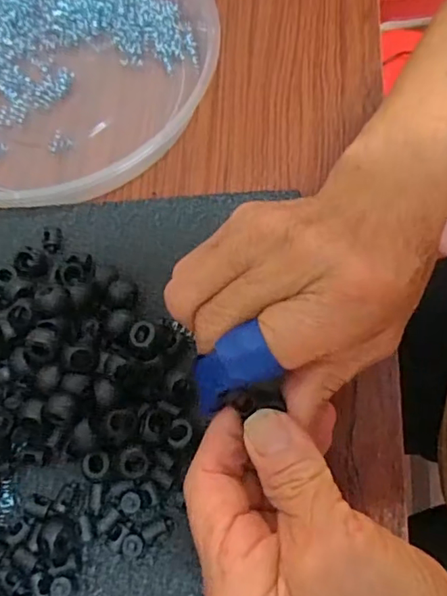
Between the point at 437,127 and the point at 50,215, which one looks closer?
the point at 437,127

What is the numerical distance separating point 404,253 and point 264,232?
53 mm

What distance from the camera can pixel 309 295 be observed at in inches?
7.01

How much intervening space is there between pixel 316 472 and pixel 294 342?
1.84 inches

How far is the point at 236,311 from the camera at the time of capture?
191mm

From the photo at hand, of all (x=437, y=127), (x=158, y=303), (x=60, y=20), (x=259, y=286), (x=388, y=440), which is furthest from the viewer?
(x=60, y=20)

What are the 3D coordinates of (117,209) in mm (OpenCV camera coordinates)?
(-65, -55, 334)

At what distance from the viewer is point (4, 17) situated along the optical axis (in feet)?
1.325

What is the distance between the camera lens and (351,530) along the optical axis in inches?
6.46

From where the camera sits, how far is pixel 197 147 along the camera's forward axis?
357mm

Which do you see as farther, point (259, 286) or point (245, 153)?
point (245, 153)

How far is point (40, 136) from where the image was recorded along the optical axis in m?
0.369

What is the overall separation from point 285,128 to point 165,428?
0.690 ft

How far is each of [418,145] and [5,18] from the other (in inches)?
13.14

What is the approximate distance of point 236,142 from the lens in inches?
13.97

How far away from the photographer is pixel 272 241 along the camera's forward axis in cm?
18.9

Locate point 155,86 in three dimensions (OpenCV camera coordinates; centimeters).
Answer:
(-4.7, -14.9, 37.9)

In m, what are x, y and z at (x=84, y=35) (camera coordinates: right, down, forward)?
(-0.101, -0.191, 0.393)

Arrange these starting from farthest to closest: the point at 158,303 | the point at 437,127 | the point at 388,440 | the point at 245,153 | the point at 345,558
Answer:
the point at 245,153, the point at 158,303, the point at 388,440, the point at 437,127, the point at 345,558

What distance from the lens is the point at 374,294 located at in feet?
0.567

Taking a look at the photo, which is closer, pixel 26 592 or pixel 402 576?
pixel 402 576

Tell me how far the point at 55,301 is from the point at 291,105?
0.673 ft

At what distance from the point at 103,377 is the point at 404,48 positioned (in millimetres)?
626
